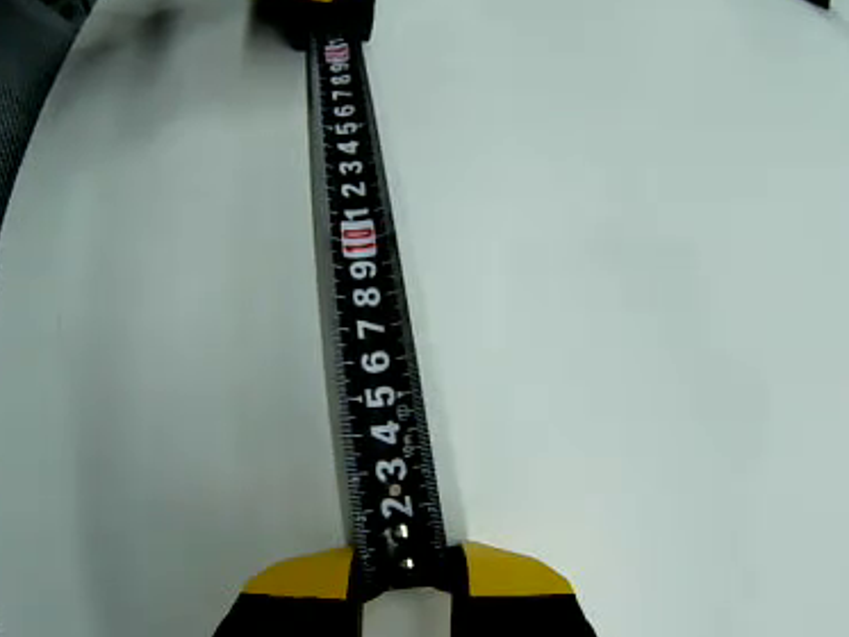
- I'd like the distance from the camera to the black tape measure.
A: 0.062 m
B: 0.222 m
C: 0.117 m
D: 0.033 m
- C
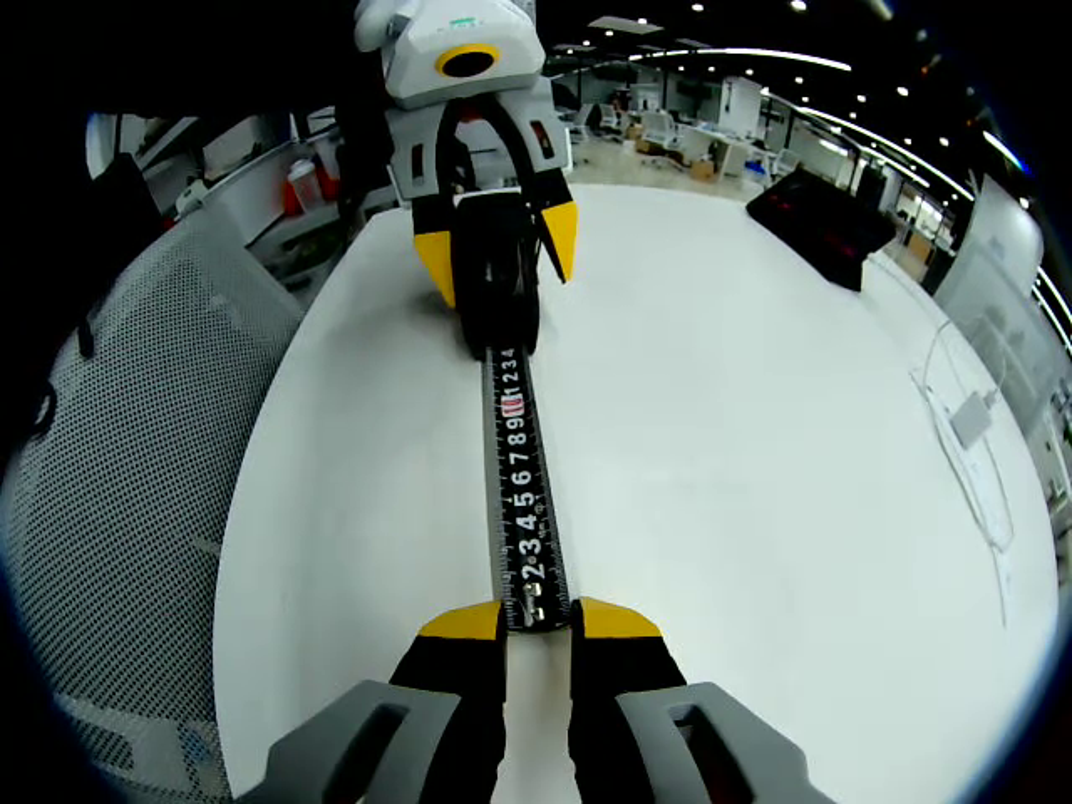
- I'd like the distance from the camera to the black tape measure.
A: 0.146 m
B: 0.290 m
- A
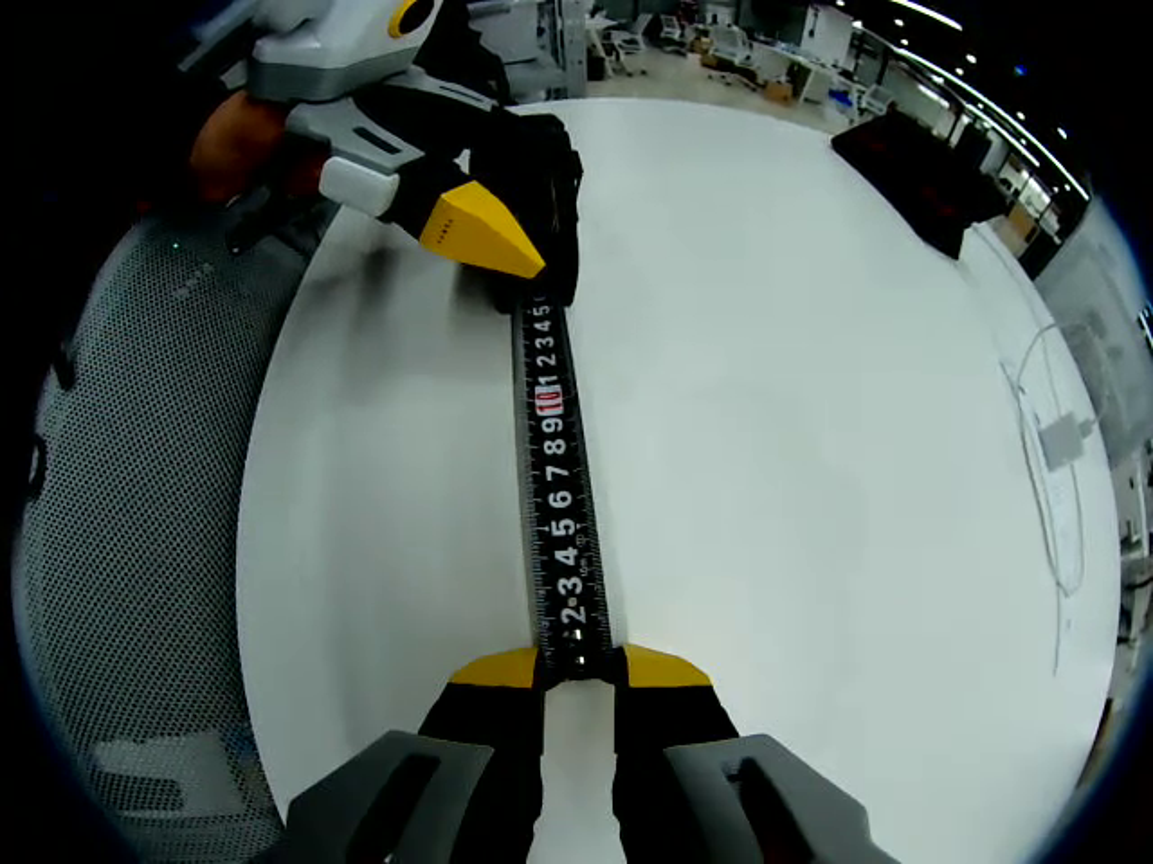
- I'd like the distance from the camera to the black tape measure.
A: 0.206 m
B: 0.116 m
- B
